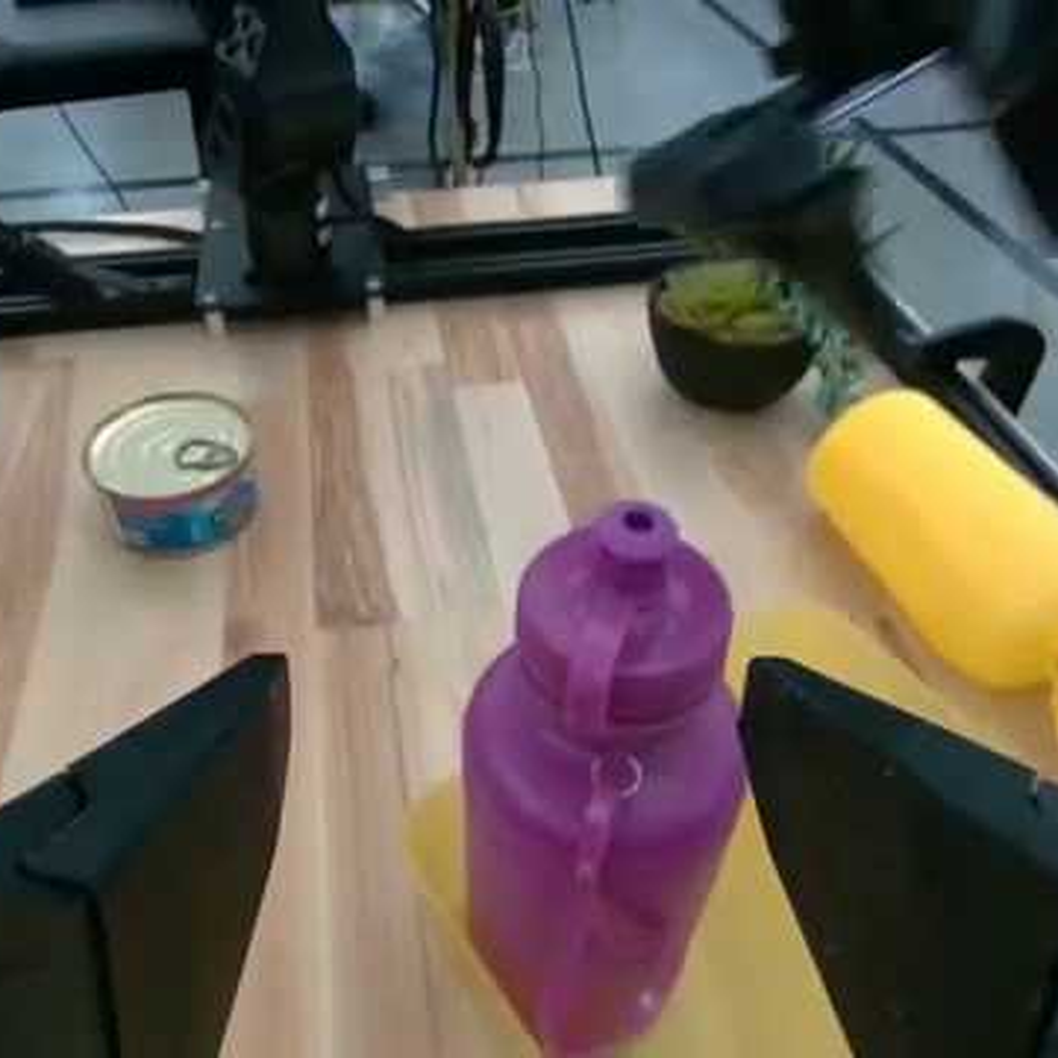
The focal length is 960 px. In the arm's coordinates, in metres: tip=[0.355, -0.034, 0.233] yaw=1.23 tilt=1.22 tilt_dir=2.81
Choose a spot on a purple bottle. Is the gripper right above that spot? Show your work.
Purple bottle: at (598, 780)
Spot straight below the gripper: below the image
Error right in the image ≈ 0.026 m
Error up in the image ≈ 0.057 m
Image right, in the arm's axes = (cos(yaw), sin(yaw)) = (cos(1.23), sin(1.23)) = (0.334, 0.942)
Image up, in the arm's axes = (-sin(yaw), cos(yaw)) = (-0.942, 0.334)
Move = error right × image right + error up × image up = 0.026 × (0.334, 0.942) + 0.057 × (-0.942, 0.334) = (-0.045, 0.044) m
Goal = tip + move = (0.355, -0.034) + (-0.045, 0.044) = (0.310, 0.010) m
Distance to move = √((-0.045)² + 0.044²) = 0.063 m
Lined up (within 0.02 m)? 0.063 ≥ 0.02, so no
